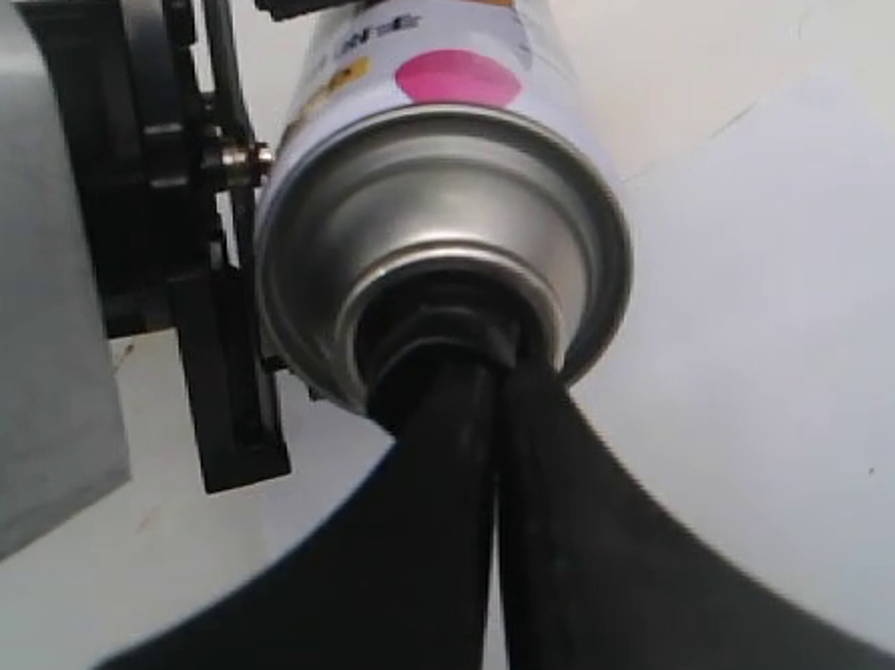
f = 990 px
### What is the distance that the fingertips are from the can at (446, 197), in cm? No need to be exact.
4

### Sideways adjustment for the black nozzle at (420, 305), in cm? No need to be exact. Count right as positive.
-1

